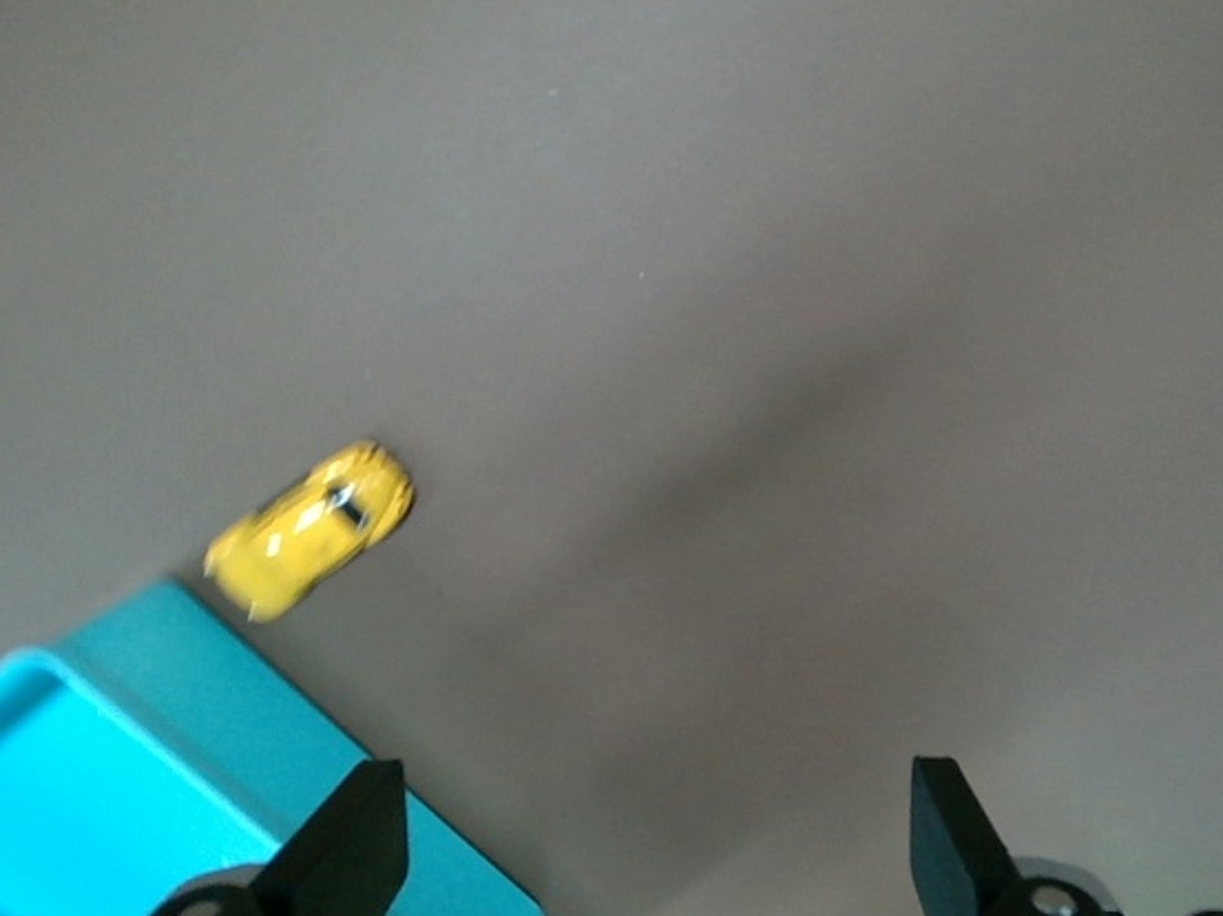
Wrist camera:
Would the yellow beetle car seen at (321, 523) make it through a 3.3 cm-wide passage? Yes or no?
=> no
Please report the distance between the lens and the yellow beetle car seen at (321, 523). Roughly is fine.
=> Around 42 cm.
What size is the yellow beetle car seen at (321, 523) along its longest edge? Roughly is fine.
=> I'd put the yellow beetle car seen at (321, 523) at 11 cm.
